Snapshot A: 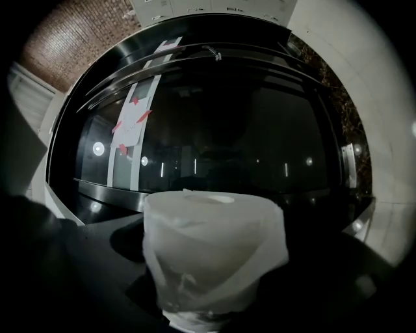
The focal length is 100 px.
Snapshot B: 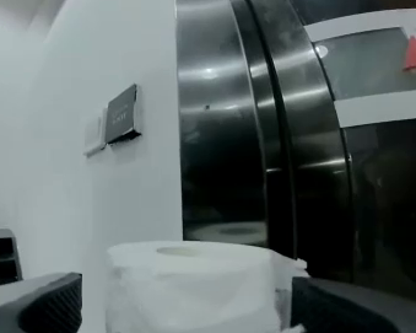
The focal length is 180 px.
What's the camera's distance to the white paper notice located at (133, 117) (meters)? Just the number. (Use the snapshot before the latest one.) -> 0.437
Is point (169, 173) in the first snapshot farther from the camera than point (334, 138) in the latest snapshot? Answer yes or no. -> yes
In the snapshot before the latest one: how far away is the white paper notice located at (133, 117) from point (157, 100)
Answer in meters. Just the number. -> 0.166
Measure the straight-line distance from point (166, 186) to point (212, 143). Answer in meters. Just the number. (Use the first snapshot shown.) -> 0.244
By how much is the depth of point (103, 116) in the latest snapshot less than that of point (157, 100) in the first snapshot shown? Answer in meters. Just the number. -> 0.110
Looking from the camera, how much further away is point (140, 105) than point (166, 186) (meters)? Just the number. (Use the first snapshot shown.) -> 0.075
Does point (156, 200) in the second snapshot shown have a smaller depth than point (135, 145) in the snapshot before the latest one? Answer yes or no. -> yes
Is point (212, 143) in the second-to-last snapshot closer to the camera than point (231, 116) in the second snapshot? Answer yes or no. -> no
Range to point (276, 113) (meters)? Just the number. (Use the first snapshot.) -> 0.359
